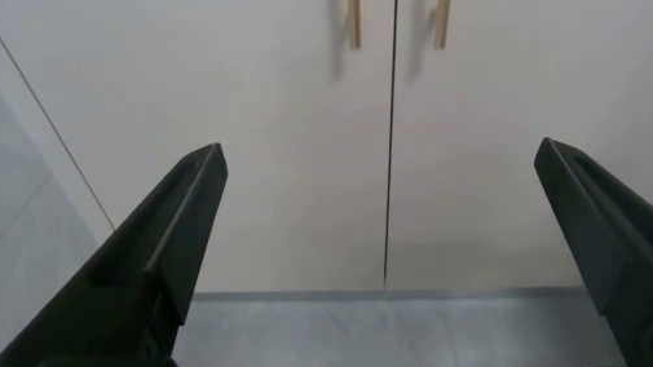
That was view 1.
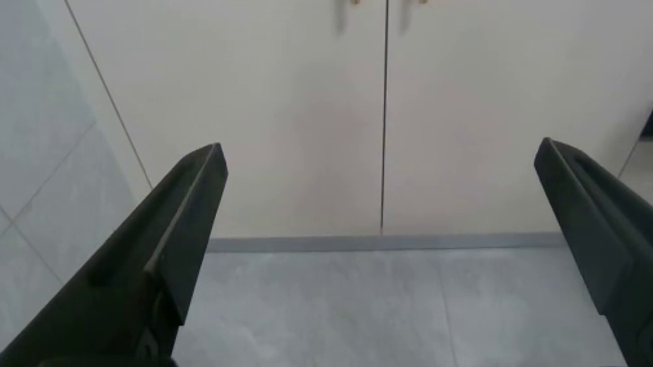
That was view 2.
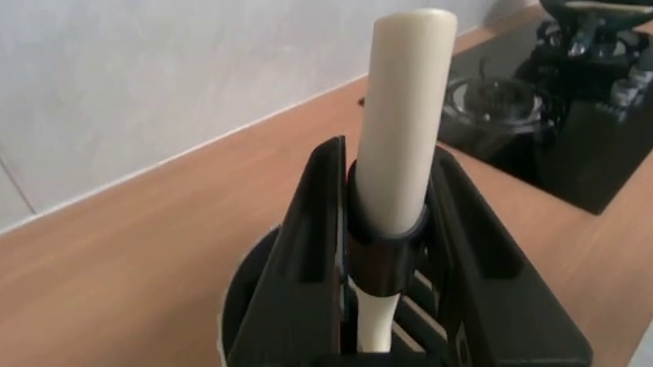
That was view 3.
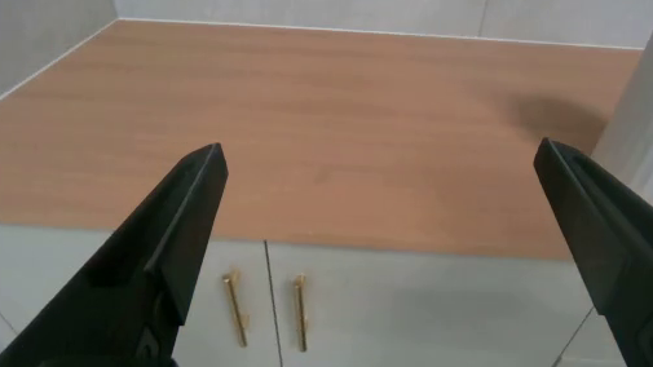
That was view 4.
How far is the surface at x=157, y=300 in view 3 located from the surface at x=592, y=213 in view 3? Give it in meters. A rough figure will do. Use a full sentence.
The real-world distance between the surface at x=157, y=300 in view 3 and the surface at x=592, y=213 in view 3 is approximately 0.47 meters.
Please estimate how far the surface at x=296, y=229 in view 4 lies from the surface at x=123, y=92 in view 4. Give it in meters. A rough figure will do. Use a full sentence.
The straight-line distance between the surface at x=296, y=229 in view 4 and the surface at x=123, y=92 in view 4 is 0.40 meters.
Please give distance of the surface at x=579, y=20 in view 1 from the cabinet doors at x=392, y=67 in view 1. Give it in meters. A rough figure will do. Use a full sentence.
Between the surface at x=579, y=20 in view 1 and the cabinet doors at x=392, y=67 in view 1, the distance is 0.19 meters.
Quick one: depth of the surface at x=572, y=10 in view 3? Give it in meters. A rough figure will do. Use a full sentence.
The picture puts the surface at x=572, y=10 in view 3 at a depth of 0.68 meters.
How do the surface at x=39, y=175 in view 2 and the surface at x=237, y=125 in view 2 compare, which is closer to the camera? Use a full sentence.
Out of the surface at x=39, y=175 in view 2 and the surface at x=237, y=125 in view 2, closest to the camera is the surface at x=39, y=175 in view 2.
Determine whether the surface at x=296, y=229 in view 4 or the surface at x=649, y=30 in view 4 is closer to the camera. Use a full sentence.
Of the surface at x=296, y=229 in view 4 and the surface at x=649, y=30 in view 4, the one in front from the camera's view is the surface at x=296, y=229 in view 4.
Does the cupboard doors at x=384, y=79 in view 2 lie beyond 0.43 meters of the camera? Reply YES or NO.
YES
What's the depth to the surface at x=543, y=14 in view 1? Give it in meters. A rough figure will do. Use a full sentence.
Relative to the camera, the surface at x=543, y=14 in view 1 sits at a depth of 0.39 meters.
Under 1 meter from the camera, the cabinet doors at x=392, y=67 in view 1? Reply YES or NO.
YES
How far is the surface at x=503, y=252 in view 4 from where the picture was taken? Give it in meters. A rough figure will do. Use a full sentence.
The surface at x=503, y=252 in view 4 lies at roughly 0.42 meters from the camera.
